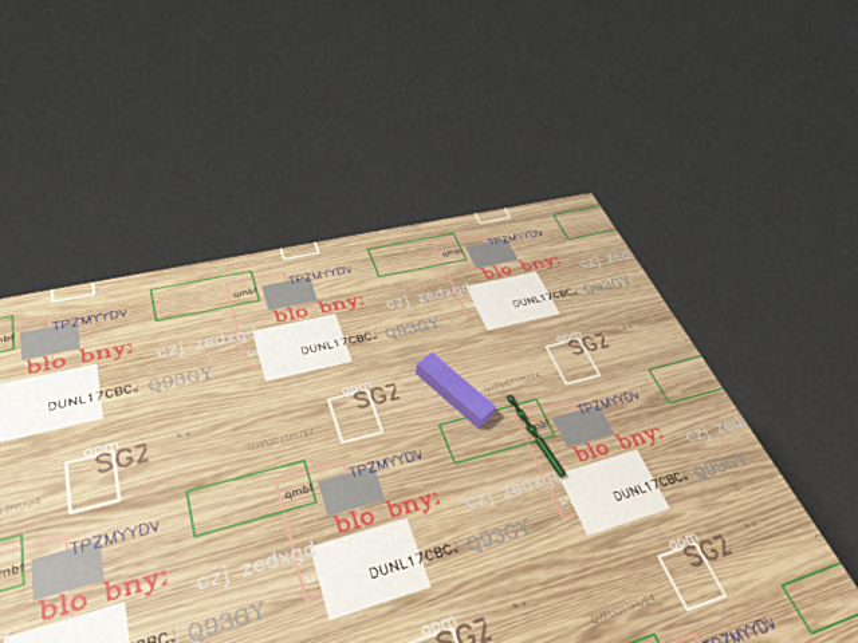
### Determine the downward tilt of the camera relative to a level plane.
52°.

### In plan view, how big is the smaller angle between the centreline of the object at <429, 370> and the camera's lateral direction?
44°.

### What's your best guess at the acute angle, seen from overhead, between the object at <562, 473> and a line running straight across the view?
61°.

